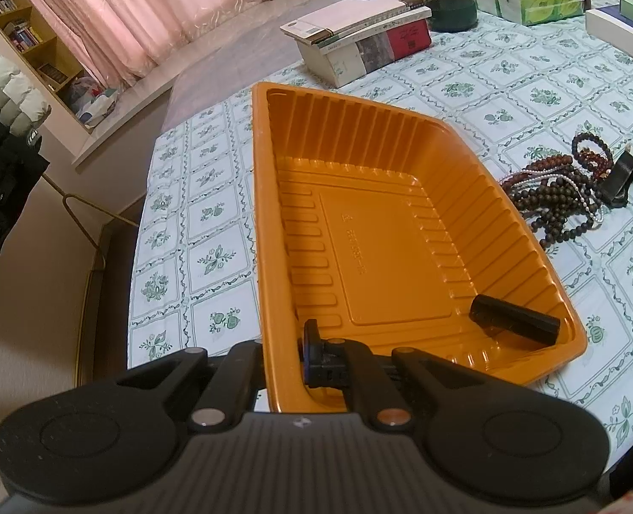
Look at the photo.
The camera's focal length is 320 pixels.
Measured from the camera, the closer of pixel (x=202, y=301) and pixel (x=109, y=193) is pixel (x=202, y=301).
The distance between the lens and pixel (x=40, y=146) is 60 centimetres.
Measured from the camera, pixel (x=361, y=403) is 7 centimetres away.
The distance between the lens and pixel (x=373, y=332) is 19 centimetres.
Of pixel (x=217, y=379) and pixel (x=452, y=314), the more remote from the camera is pixel (x=452, y=314).
